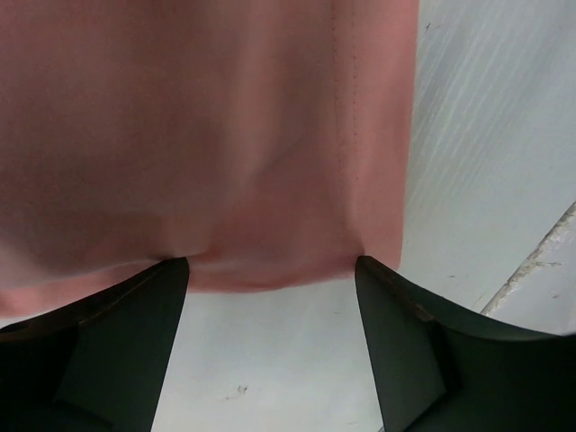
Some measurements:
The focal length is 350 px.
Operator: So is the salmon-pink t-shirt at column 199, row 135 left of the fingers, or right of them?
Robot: Left
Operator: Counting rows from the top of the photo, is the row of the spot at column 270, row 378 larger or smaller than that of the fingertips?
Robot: Larger
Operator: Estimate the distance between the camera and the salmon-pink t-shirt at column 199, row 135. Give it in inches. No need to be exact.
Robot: 5 inches
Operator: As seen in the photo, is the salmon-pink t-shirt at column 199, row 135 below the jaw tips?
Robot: No
